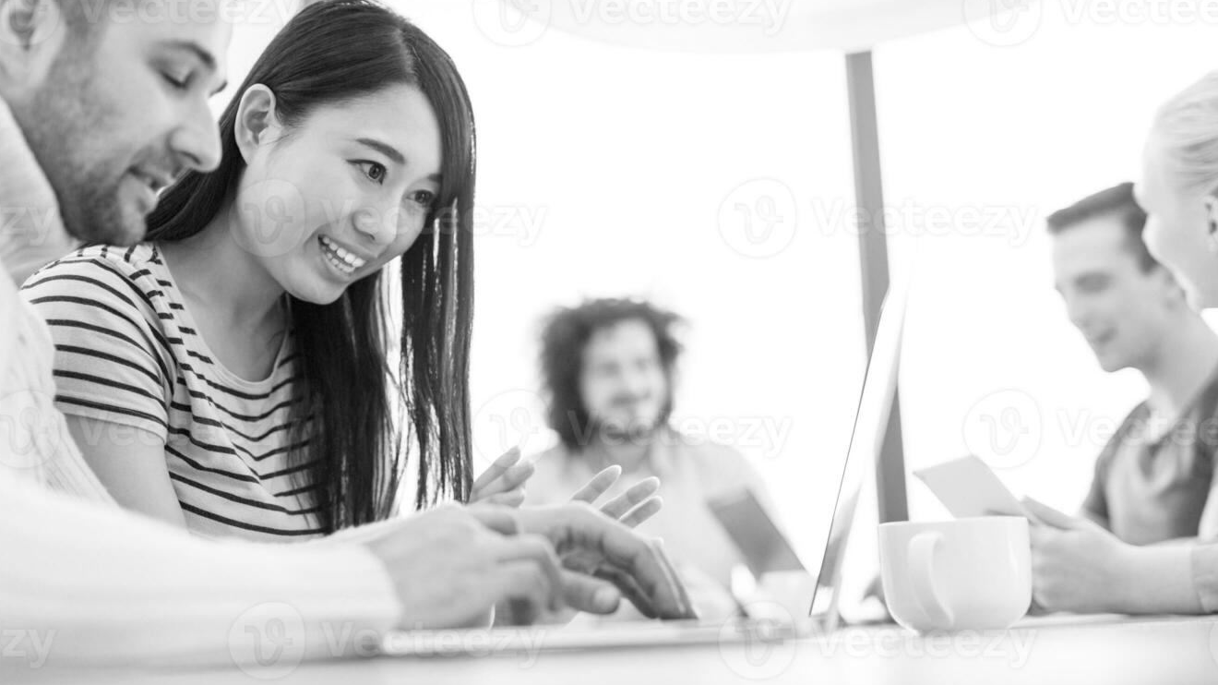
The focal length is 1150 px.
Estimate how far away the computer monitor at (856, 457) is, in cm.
77.9
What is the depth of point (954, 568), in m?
0.72
